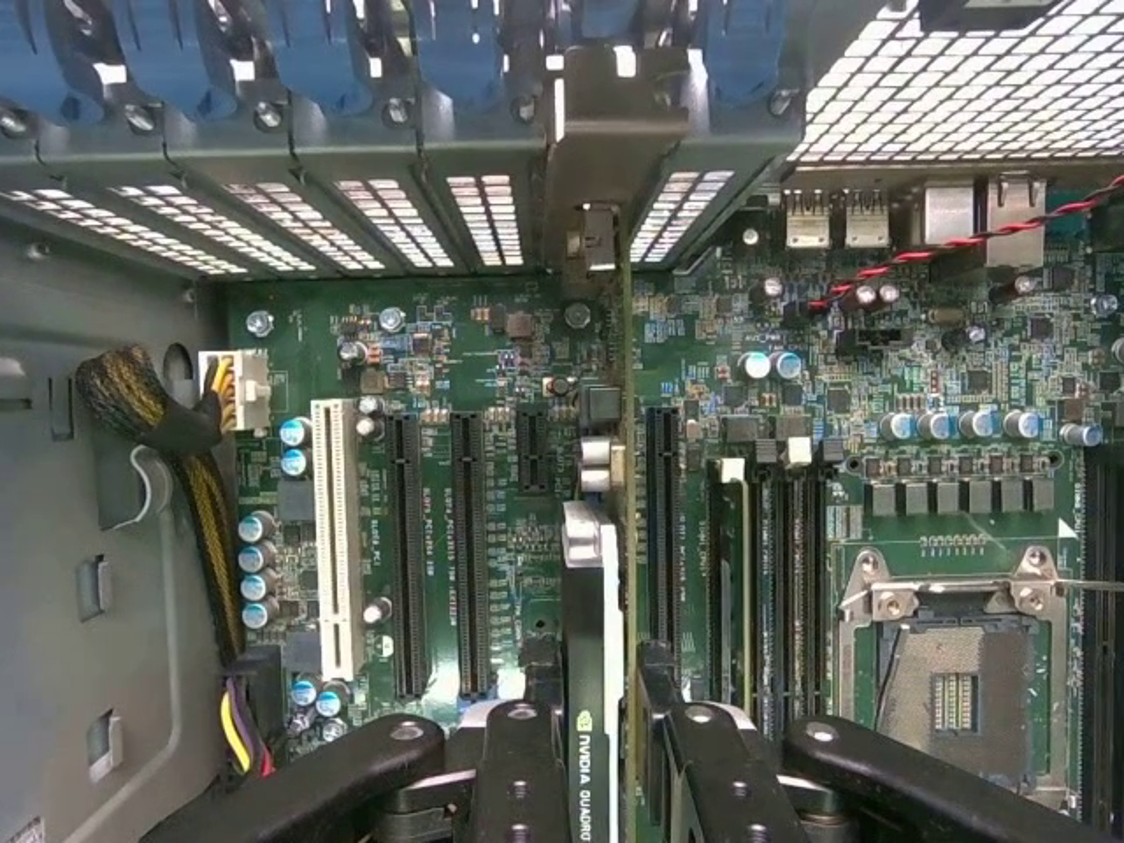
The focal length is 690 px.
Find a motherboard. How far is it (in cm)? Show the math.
Position in the image: (864, 469)
Endpoints: (237, 466), (1087, 519)
Apparent size = √((1087 − 237)² + (519 − 466)²) = 852 px
Real size ≈ 27.7 cm
Distance from the camera = focal length × real size / apparent size = 690 × 27.7 / 852 = 22.4 cm
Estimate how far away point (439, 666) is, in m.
0.223
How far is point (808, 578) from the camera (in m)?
0.221
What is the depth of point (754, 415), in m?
0.222
